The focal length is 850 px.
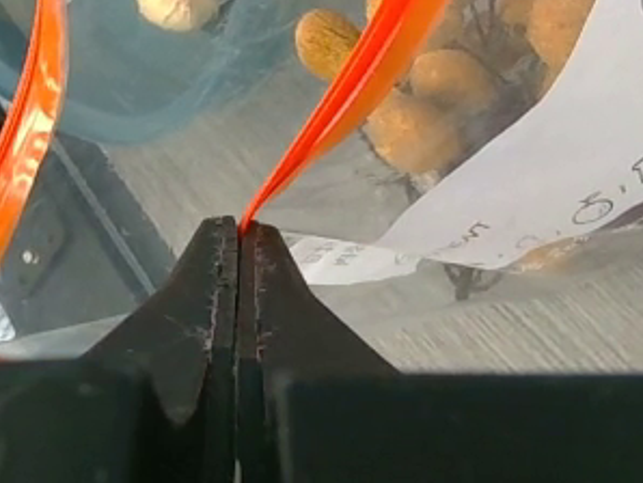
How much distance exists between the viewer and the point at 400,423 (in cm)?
3.5

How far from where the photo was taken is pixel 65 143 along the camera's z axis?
54.5 centimetres

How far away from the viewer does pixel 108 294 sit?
52.0 centimetres

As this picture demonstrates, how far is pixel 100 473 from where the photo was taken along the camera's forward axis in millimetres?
36

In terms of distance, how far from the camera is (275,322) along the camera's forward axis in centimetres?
9.7

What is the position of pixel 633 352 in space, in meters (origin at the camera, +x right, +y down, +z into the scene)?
(0.120, 0.042, 0.344)

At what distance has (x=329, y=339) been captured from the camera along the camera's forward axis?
0.092 metres

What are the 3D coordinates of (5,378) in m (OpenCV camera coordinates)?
(-0.013, 0.006, 0.035)

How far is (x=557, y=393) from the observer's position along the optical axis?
0.036 meters

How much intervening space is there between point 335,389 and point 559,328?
1.110ft

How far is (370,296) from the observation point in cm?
41.0

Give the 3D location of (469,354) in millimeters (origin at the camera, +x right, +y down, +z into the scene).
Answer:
(64, 48, 384)

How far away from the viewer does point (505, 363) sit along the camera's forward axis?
1.227ft
